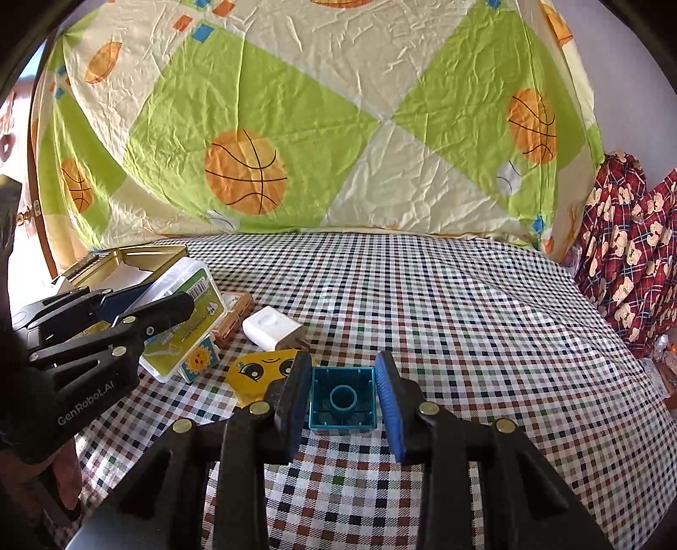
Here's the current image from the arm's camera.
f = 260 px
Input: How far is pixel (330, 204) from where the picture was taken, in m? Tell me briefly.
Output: I'd estimate 0.428 m.
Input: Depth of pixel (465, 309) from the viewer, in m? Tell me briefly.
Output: It's 0.275 m away.
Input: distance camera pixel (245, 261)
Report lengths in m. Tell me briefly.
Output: Maybe 0.385 m.
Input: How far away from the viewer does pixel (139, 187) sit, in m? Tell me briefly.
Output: 0.403 m from the camera.
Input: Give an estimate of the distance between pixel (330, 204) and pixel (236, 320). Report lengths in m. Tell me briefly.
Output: Close to 0.271 m.
